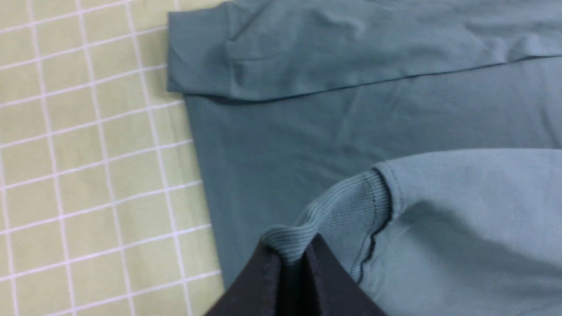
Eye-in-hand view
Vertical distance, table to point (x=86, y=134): 0 mm
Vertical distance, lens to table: 336 mm
